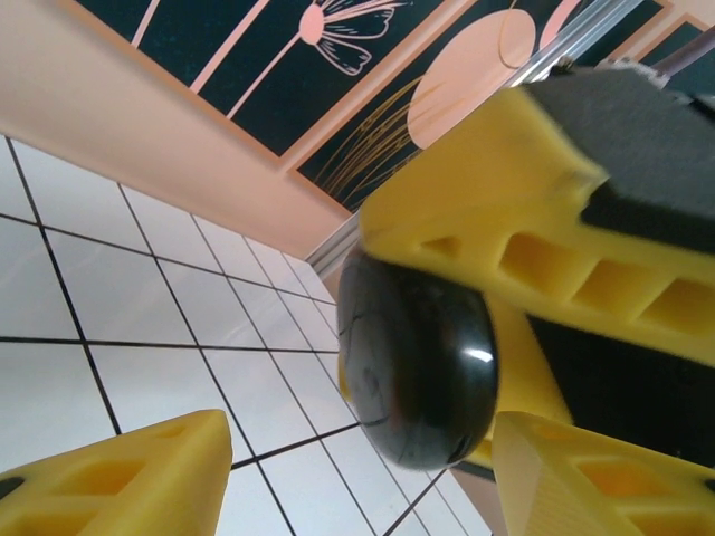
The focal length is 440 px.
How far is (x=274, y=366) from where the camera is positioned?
43.4 centimetres

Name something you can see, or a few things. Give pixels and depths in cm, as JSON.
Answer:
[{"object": "round black charging case", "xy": [419, 357], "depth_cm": 7.2}]

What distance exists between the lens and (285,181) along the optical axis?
0.634m

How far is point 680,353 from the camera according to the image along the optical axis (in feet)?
0.237

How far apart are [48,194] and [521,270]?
1.226 feet

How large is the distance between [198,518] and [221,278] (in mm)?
412

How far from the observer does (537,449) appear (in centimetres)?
7.3

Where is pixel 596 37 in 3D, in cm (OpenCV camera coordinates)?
(40.3, -39.1, 73.3)

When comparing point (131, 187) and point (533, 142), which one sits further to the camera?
point (131, 187)

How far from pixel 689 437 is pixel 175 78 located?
46.4cm

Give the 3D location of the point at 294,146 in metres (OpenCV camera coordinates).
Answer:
(-0.081, -0.165, 0.589)

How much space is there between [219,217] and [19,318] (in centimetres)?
36.9

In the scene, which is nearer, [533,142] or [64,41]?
[533,142]

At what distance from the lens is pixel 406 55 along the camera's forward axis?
0.575 m

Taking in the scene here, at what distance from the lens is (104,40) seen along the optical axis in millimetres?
361

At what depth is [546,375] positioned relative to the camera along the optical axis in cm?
12.4

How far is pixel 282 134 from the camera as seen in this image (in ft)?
1.833

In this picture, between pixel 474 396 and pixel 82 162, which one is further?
pixel 82 162
